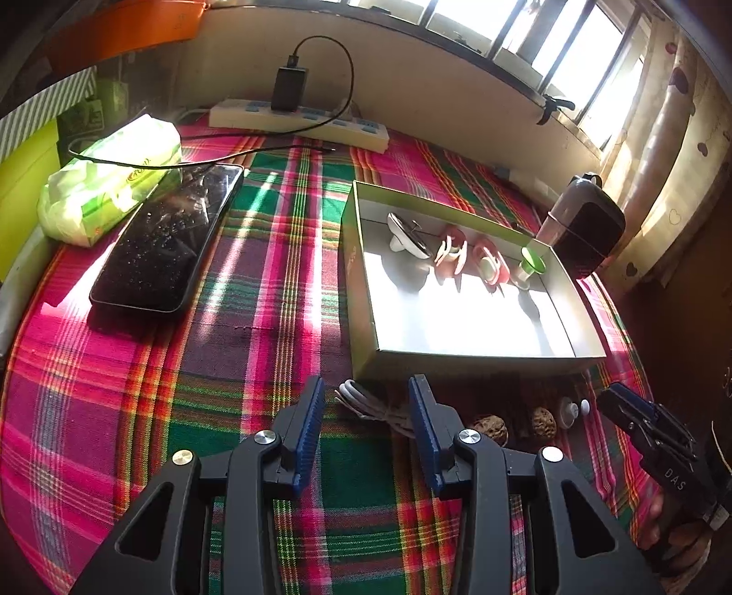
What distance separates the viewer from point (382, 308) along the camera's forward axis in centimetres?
18.4

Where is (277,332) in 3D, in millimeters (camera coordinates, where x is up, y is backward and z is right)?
(-12, -152, -49)

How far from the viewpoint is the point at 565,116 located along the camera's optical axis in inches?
15.61

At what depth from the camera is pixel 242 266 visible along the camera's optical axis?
0.172 meters

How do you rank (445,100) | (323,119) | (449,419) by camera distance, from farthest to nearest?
(445,100)
(323,119)
(449,419)

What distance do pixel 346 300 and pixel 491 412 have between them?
117mm

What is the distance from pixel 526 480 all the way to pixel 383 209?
21.6 cm

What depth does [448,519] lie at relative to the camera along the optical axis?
0.118m

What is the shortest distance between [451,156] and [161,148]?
481mm

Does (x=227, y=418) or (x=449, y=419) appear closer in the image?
(x=449, y=419)

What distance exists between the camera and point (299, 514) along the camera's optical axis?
0.103m

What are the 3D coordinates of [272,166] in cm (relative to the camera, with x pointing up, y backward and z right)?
(14.9, -25.2, -9.6)

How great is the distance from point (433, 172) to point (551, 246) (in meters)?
0.200

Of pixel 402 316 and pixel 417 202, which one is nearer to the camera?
pixel 402 316

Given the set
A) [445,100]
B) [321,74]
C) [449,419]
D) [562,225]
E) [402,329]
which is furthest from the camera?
[445,100]

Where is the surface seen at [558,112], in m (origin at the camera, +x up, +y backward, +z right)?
(0.435, -0.391, 0.422)

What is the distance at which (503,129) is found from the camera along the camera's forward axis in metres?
0.439

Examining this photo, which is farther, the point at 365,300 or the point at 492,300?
the point at 492,300

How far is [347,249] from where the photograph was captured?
7.53 inches

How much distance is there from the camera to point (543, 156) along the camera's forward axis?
47.9 centimetres

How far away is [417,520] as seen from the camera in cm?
11.4

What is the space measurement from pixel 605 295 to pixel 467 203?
1.082 feet

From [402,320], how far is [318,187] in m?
0.156
